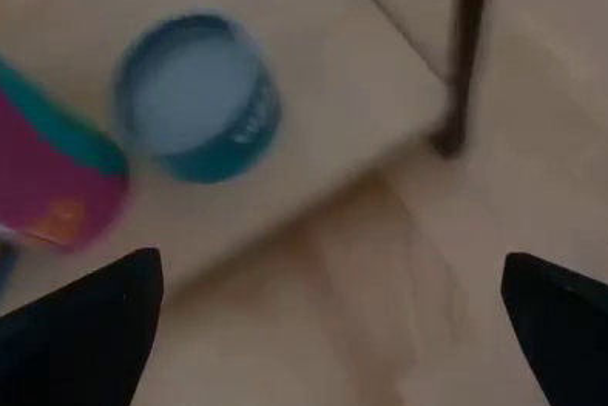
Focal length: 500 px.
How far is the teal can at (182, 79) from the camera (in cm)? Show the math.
True span ≈ 6.7 cm
Edges: (156, 26), (231, 176)
Apparent span = √((231 - 156)² + (176 - 26)²) = 168 px
Distance from the camera = focal length × true span / apparent span = 500 × 6.7 / 168 = 19.9 cm
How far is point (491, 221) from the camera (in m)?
0.215
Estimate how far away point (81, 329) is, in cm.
7.0
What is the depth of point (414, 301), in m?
0.214
